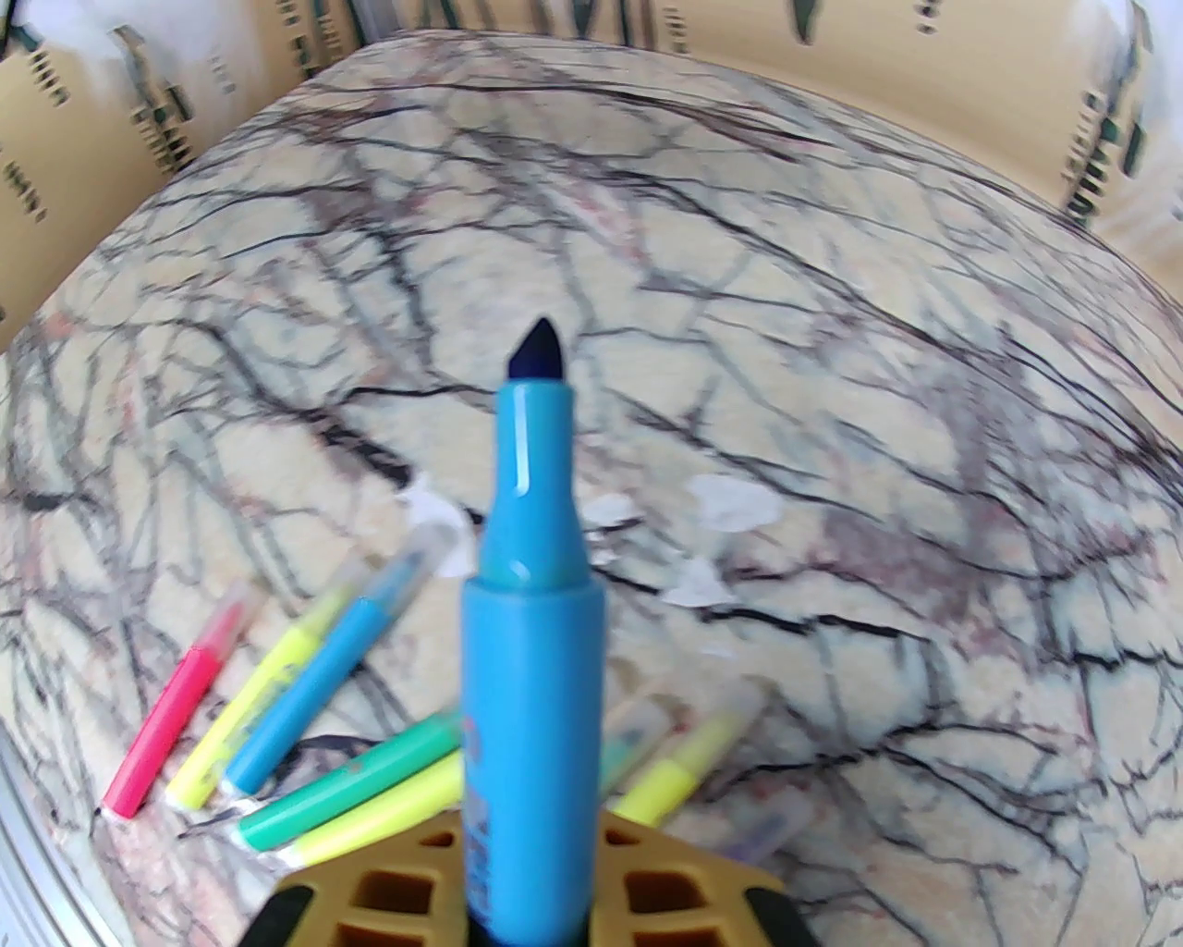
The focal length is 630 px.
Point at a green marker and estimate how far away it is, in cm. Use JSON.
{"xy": [432, 738], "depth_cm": 19.1}
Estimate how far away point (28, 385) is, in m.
0.364
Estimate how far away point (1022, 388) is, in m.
0.229
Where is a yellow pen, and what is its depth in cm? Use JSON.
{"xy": [199, 774], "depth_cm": 19.3}
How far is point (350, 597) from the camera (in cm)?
22.4
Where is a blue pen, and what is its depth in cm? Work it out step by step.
Pixel: (531, 609)
Edge pixels: (462, 631), (605, 634)
Span in pixels = sqrt((605 - 462)^2 + (634 - 631)^2) = 143 px
True span: about 1.3 cm
Depth = focal length * true span / span in pixels = 630 * 1.3 / 143 = 5.7 cm
